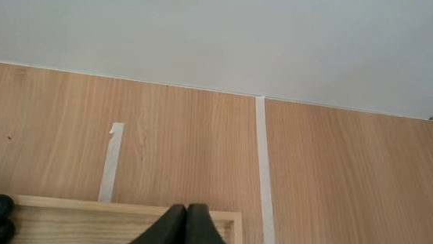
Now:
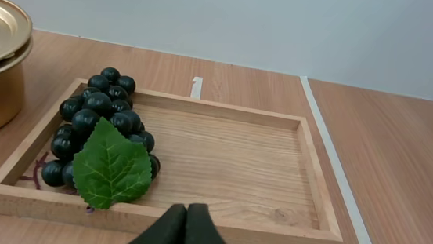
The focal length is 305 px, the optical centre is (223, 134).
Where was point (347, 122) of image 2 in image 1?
[299, 182]
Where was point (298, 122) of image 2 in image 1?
[231, 221]
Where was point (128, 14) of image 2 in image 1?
[4, 32]
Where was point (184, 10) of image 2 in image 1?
[86, 30]
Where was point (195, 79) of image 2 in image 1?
[113, 129]
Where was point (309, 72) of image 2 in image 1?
[267, 91]
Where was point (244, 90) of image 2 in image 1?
[178, 140]
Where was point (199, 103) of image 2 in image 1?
[109, 210]
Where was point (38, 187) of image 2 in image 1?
out of view
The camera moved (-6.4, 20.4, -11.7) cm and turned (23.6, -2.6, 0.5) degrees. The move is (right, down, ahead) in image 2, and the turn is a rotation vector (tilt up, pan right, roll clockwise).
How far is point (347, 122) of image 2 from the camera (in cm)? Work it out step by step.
In image 1: (299, 182)
Lens distortion: small
Corrected for the turn = (299, 182) rotated by (-23.6, 2.6, -0.5) degrees = (330, 330)
Shift in y = 330 - 122 = 208 px
Pixels from centre = 330 - 134 = 196 px
Depth = (focal length * move down - pixels from centre * move ahead) / shift = (305 * 20.4 - 196 * (-11.7)) / 208 = (6222 - (-2293.2)) / 208 = 8515.2 / 208 = 40.9 cm
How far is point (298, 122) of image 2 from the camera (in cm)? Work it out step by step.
In image 1: (231, 221)
Lens distortion: small
Corrected for the turn = (231, 221) rotated by (-23.6, 2.6, -0.5) degrees = (250, 386)
Shift in y = 386 - 122 = 264 px
Pixels from centre = 386 - 134 = 252 px
Depth = (focal length * move down - pixels from centre * move ahead) / shift = (305 * 20.4 - 252 * (-11.7)) / 264 = (6222 - (-2948.4)) / 264 = 9170.4 / 264 = 34.7 cm
